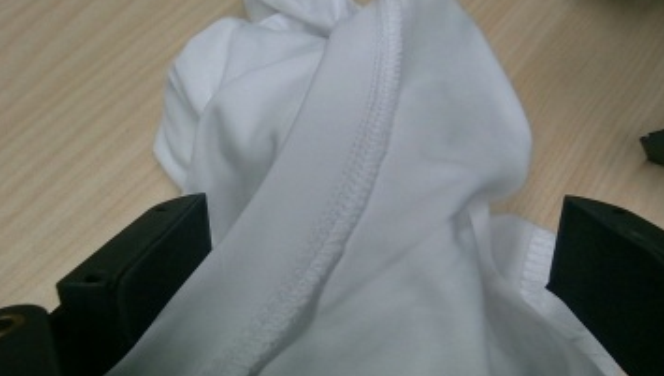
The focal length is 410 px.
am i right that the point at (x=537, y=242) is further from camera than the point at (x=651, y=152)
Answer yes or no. no
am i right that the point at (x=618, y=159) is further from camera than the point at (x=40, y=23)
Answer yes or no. no
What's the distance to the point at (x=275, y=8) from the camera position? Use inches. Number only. 6.7
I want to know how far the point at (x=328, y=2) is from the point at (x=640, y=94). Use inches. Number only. 5.4
